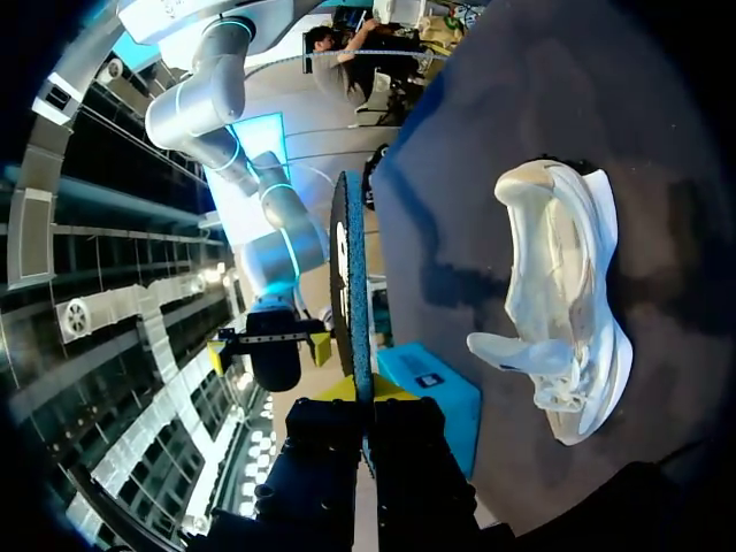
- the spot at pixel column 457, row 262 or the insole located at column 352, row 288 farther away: the spot at pixel column 457, row 262
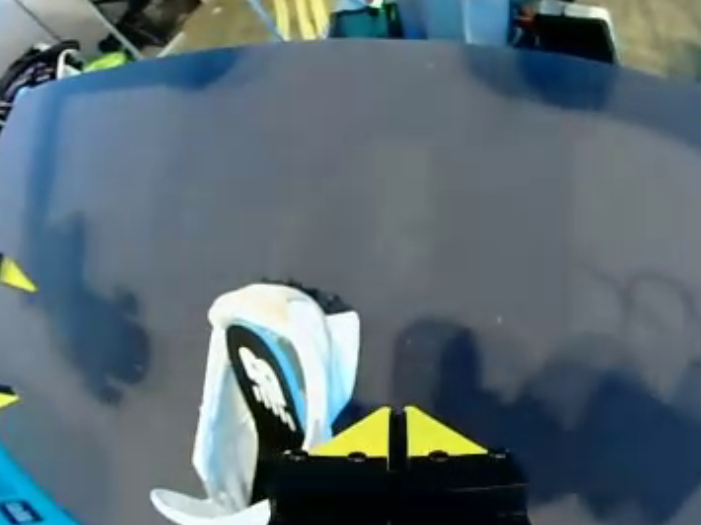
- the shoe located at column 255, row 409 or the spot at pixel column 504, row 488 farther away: the shoe located at column 255, row 409
